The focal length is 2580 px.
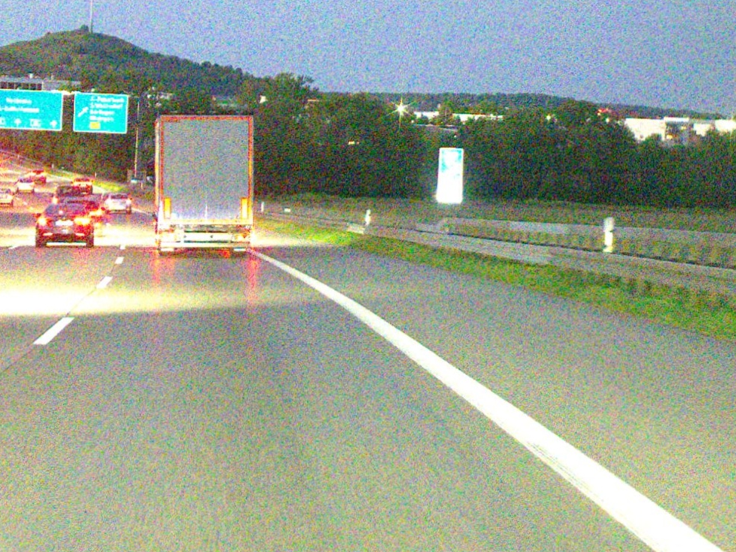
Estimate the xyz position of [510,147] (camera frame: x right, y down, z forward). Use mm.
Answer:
(4060, -3636, 73804)

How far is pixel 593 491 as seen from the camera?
44.7 feet

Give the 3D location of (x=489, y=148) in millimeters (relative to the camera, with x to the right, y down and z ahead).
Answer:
(3433, -3584, 73302)

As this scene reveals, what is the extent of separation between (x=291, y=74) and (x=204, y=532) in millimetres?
56009

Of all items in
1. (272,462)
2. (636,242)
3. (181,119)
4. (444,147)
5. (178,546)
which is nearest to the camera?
(178,546)

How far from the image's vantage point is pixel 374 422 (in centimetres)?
1754

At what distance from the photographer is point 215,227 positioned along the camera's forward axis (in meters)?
67.9

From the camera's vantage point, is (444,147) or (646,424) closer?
(646,424)

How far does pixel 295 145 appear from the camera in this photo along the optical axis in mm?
67811

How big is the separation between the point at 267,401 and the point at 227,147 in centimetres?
4840

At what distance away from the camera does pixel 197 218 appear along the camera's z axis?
222 ft

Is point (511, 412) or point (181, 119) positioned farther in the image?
point (181, 119)

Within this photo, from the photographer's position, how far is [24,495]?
13.2 meters

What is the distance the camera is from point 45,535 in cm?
1162

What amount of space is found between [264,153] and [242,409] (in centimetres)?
4930

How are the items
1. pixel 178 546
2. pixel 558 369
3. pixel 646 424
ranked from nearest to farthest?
1. pixel 178 546
2. pixel 646 424
3. pixel 558 369

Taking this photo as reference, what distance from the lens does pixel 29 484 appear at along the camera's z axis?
13757mm

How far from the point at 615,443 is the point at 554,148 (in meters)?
57.8

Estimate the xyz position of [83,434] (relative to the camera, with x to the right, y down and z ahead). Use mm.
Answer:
(-1828, 1015, 16589)

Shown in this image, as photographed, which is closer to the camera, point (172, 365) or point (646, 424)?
point (646, 424)

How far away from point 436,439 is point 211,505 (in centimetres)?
383

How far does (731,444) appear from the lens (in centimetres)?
1637

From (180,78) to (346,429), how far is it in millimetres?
50787
